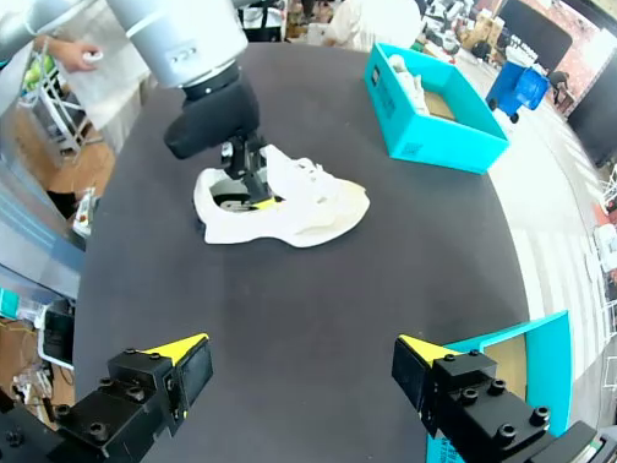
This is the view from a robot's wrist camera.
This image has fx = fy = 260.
Range to point (258,180)?
[A] 29 cm
[B] 47 cm
A

Estimate the camera's range to point (376,261).
[A] 405 cm
[B] 44 cm
[C] 92 cm
[D] 193 cm
B

Length of the straight line joining point (216,426) and point (258,180)?
[A] 21 cm
[B] 12 cm
[C] 36 cm
[D] 64 cm
C

Who's closer to the camera, point (426,305) or point (216,426)?
[A] point (216,426)
[B] point (426,305)
A

For this image, is point (523,241) less than 400 cm away from the camera?
[A] No
[B] Yes
B

how far between point (441,157) and point (523,241)
[A] 173 cm
[B] 119 cm
A

